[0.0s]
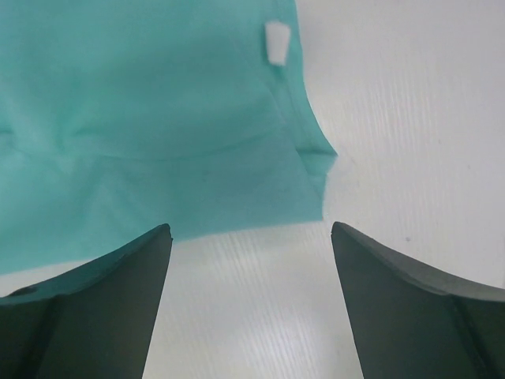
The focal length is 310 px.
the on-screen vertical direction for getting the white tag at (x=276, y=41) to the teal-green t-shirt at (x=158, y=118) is down
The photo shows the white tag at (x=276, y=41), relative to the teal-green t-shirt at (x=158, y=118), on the right.
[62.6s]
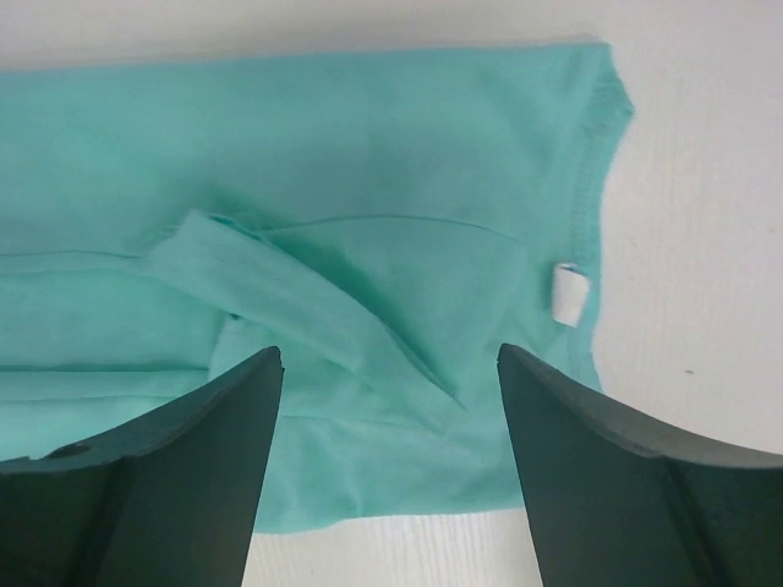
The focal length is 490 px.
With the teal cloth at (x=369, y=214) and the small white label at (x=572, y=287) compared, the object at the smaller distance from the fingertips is the teal cloth.
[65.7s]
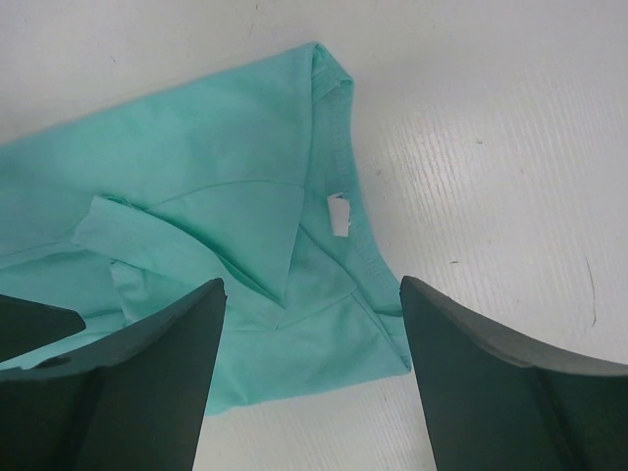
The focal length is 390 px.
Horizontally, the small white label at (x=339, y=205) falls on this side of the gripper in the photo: right
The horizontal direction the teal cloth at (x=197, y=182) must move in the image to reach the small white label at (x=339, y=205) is right.
